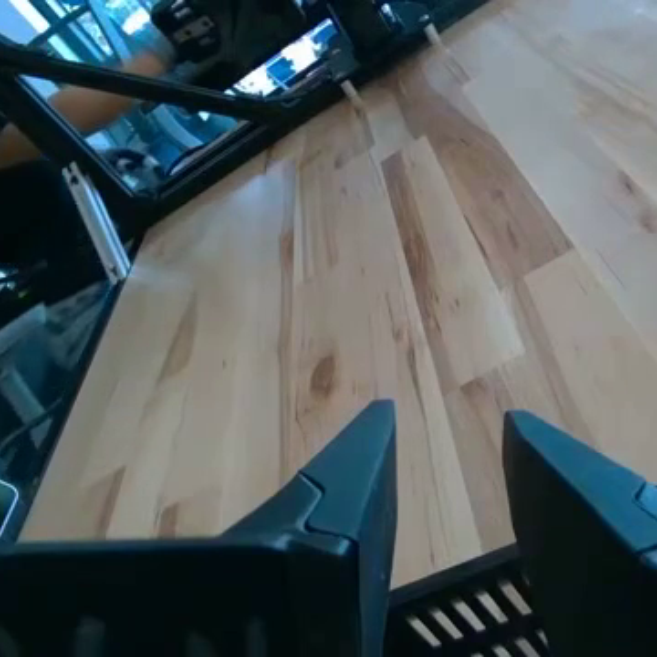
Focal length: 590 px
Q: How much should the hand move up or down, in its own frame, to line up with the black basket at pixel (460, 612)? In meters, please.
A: Nudge it 0.069m down.
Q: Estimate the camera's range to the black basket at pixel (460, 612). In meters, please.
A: That's 0.155m.
